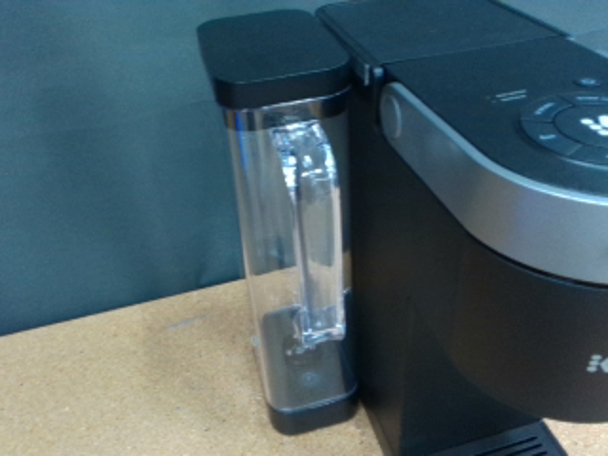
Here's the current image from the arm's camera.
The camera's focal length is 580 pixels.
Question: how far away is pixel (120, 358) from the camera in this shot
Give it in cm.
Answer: 56.0 centimeters

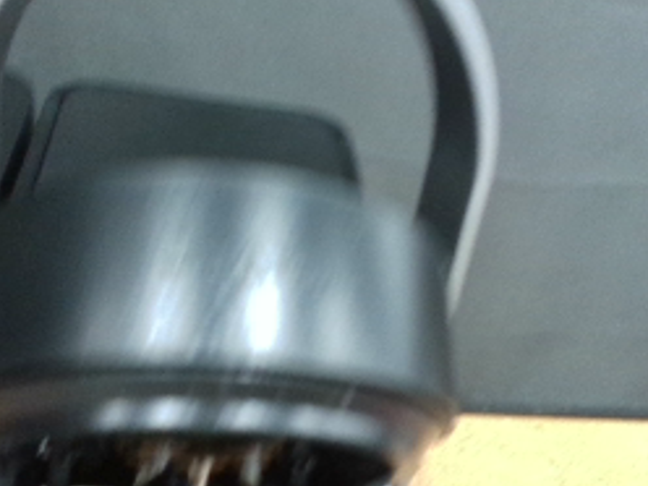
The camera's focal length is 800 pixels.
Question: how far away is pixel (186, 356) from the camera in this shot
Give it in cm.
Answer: 12.7 centimeters

